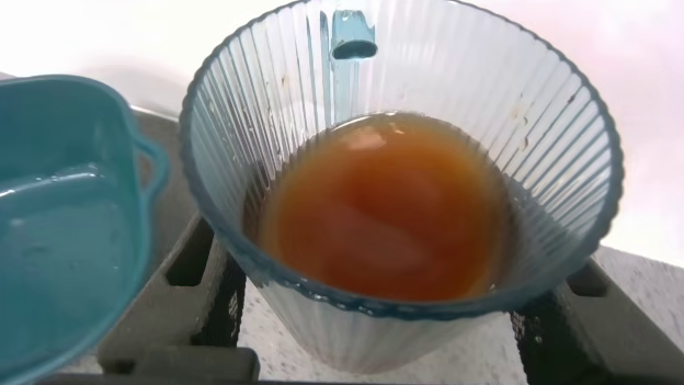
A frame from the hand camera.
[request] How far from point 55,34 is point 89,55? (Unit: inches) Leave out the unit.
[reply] 1
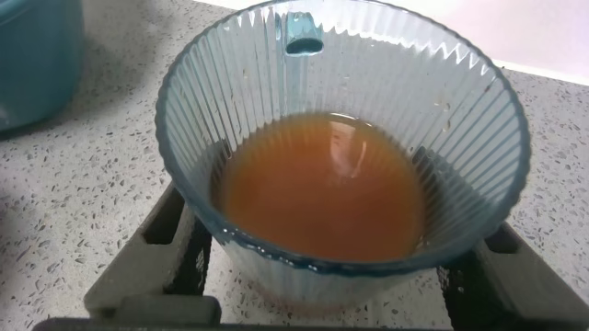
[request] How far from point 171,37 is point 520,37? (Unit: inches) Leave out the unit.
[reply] 11
